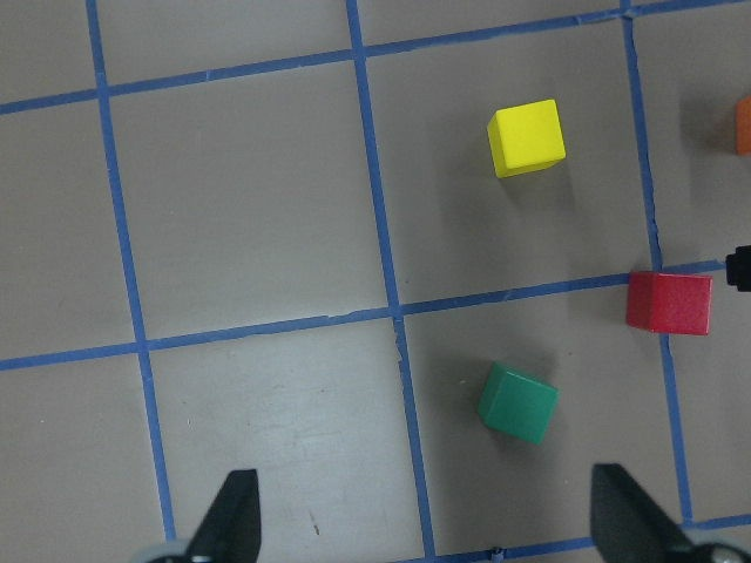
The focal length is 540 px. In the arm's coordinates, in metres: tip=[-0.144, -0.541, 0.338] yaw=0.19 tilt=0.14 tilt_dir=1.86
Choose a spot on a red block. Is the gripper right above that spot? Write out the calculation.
Red block: pixel (669, 304)
Going straight down, the gripper lands at: (401, 355)
Gap right in the image: about 0.219 m
Gap up in the image: about 0.043 m
Image right, in the arm's axes = (cos(yaw), sin(yaw)) = (cos(0.19), sin(0.19)) = (0.982, 0.189)
Image up, in the arm's axes = (-sin(yaw), cos(yaw)) = (-0.189, 0.982)
Move = gap right * image right + gap up * image up = 0.219 * (0.982, 0.189) + 0.043 * (-0.189, 0.982) = (0.207, 0.084) m
Target = tip + move = (-0.144, -0.541) + (0.207, 0.084) = (0.063, -0.457) m
Length of the move = sqrt(0.207^2 + 0.084^2) = 0.223 m
Lined up (within 0.02 m)? 0.223 >= 0.02, so no
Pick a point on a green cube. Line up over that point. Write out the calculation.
Green cube: pixel (518, 404)
Going straight down, the gripper lands at: (401, 355)
Gap right in the image: about 0.095 m
Gap up in the image: about -0.037 m
Image right, in the arm's axes = (cos(yaw), sin(yaw)) = (cos(0.19), sin(0.19)) = (0.982, 0.189)
Image up, in the arm's axes = (-sin(yaw), cos(yaw)) = (-0.189, 0.982)
Move = gap right * image right + gap up * image up = 0.095 * (0.982, 0.189) + (-0.037) * (-0.189, 0.982) = (0.100, -0.018) m
Target = tip + move = (-0.144, -0.541) + (0.100, -0.018) = (-0.044, -0.559) m
Length of the move = sqrt(0.100^2 + (-0.018)^2) = 0.102 m
Lined up already (within 0.02 m)? 0.102 >= 0.02, so no
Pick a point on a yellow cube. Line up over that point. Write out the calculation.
Yellow cube: pixel (525, 134)
Going straight down, the gripper lands at: (401, 355)
Gap right in the image: about 0.104 m
Gap up in the image: about 0.184 m
Image right, in the arm's axes = (cos(yaw), sin(yaw)) = (cos(0.19), sin(0.19)) = (0.982, 0.189)
Image up, in the arm's axes = (-sin(yaw), cos(yaw)) = (-0.189, 0.982)
Move = gap right * image right + gap up * image up = 0.104 * (0.982, 0.189) + 0.184 * (-0.189, 0.982) = (0.067, 0.200) m
Target = tip + move = (-0.144, -0.541) + (0.067, 0.200) = (-0.077, -0.341) m
Length of the move = sqrt(0.067^2 + 0.200^2) = 0.211 m
Lined up already (within 0.02 m)? 0.211 >= 0.02, so no
